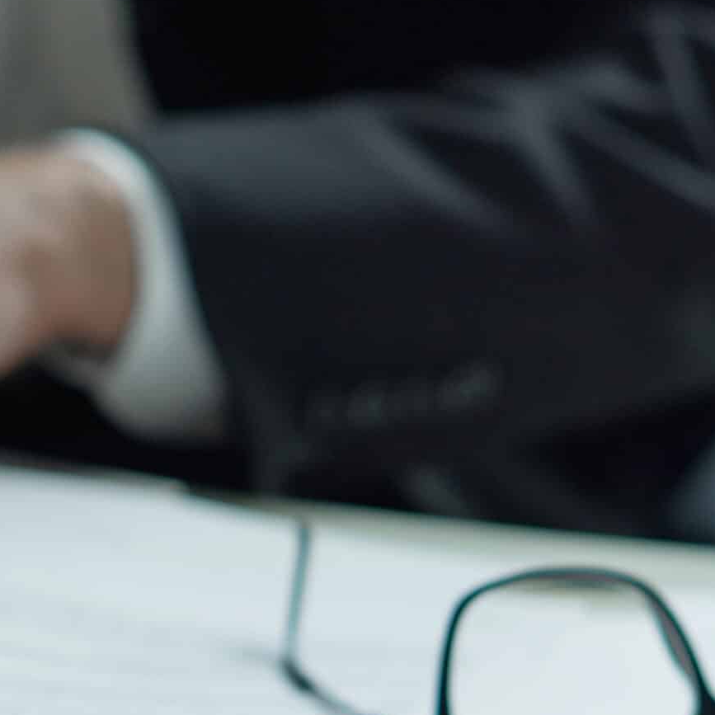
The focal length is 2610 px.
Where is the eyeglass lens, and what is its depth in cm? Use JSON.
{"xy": [566, 674], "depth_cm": 52.4}
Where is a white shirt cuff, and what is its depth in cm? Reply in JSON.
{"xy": [157, 327], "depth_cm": 72.8}
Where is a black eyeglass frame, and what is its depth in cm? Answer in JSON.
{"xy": [678, 646], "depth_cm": 47.8}
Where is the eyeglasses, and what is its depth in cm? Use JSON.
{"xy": [649, 675], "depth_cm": 52.2}
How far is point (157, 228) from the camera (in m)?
0.723
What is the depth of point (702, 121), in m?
0.793
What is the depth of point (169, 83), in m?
0.911
